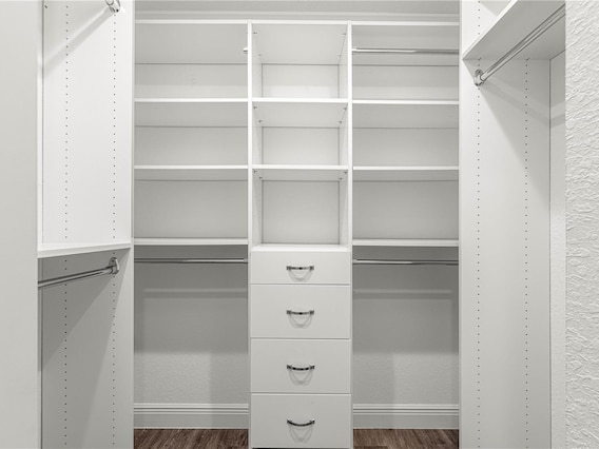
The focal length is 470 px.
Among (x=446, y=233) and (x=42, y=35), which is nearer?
(x=42, y=35)

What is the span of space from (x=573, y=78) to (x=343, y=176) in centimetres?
165

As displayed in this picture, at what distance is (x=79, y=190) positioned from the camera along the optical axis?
1794 millimetres

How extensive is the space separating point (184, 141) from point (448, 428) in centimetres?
212

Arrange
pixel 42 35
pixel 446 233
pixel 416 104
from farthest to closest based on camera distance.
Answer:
pixel 446 233
pixel 416 104
pixel 42 35

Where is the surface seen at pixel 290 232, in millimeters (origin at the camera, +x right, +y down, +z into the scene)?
(-49, 44, 2596)

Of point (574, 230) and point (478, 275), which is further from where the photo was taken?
point (478, 275)

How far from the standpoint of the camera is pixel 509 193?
1895 mm

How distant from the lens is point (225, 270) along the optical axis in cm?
260

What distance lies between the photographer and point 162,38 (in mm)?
2288

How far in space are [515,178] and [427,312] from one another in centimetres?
97

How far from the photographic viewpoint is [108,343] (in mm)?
1796

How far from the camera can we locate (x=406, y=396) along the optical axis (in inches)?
102

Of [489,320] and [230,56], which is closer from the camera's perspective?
[489,320]

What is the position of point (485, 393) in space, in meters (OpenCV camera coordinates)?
(0.74, 0.68, 1.88)

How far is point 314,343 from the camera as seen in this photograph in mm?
2072

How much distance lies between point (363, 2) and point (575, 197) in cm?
209

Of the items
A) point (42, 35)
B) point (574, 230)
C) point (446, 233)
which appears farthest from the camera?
point (446, 233)

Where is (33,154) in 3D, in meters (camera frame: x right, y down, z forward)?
(-0.40, -0.11, 0.72)

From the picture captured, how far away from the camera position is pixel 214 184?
102 inches

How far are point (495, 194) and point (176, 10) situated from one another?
1.85m

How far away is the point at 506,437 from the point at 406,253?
1022 millimetres

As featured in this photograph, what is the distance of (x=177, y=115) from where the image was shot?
2379 millimetres
